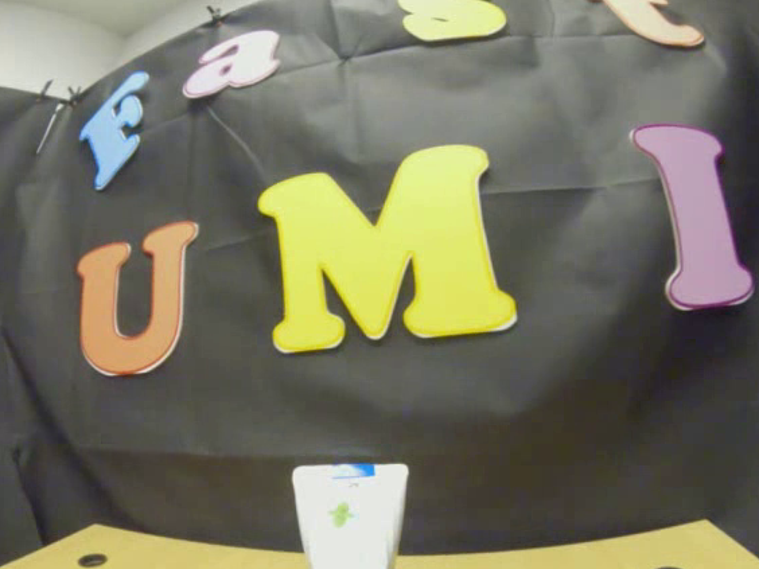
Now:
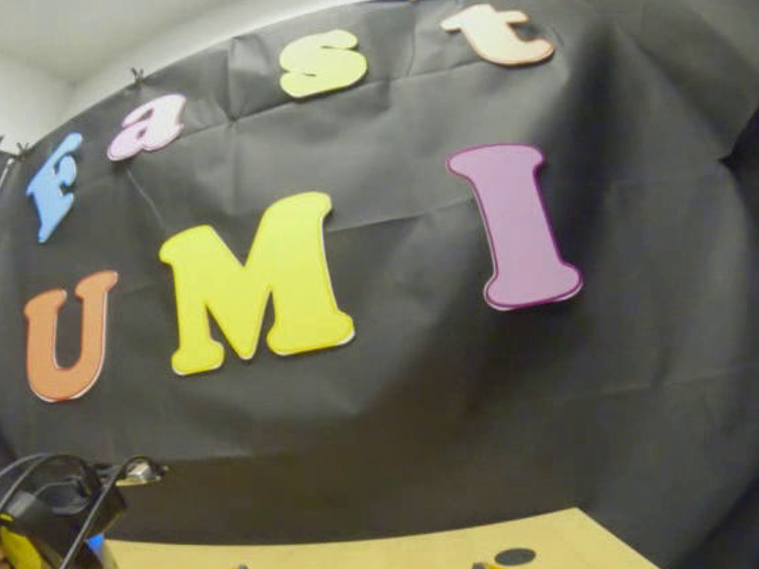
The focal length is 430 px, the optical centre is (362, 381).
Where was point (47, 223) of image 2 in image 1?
[106, 169]
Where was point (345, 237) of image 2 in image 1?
[503, 203]
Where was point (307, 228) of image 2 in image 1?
[459, 186]
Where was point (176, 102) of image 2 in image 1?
[269, 38]
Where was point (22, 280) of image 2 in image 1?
[75, 232]
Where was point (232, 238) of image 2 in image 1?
[357, 191]
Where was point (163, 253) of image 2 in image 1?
[263, 203]
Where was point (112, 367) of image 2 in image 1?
[191, 338]
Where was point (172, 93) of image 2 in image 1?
[262, 29]
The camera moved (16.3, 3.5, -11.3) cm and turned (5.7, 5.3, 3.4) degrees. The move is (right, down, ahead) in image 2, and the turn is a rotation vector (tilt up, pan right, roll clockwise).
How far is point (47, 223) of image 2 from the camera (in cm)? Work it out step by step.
Match in image 1: (106, 169)
Lens distortion: too large to triangulate
Estimated depth ≈ 90.4 cm
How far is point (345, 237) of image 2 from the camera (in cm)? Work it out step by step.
Match in image 1: (503, 203)
Lens distortion: too large to triangulate
Estimated depth ≈ 68.7 cm
